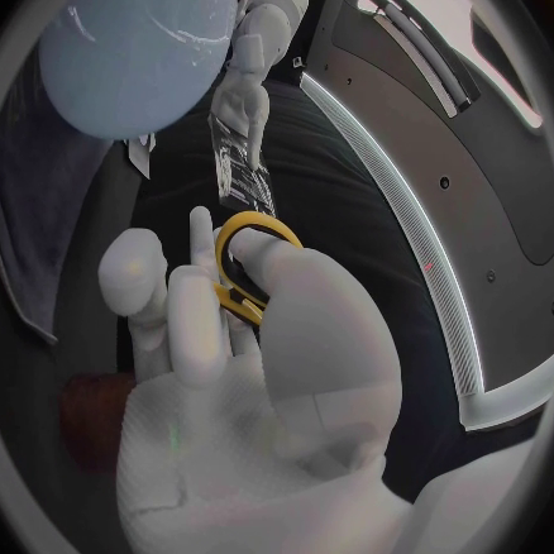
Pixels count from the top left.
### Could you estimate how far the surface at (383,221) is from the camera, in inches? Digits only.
45.9

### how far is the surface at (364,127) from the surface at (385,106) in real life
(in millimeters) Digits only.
277

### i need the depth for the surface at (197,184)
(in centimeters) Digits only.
72.0

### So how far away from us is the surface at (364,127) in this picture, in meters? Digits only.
1.325

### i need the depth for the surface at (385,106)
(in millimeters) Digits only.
1071

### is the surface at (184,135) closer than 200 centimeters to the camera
yep

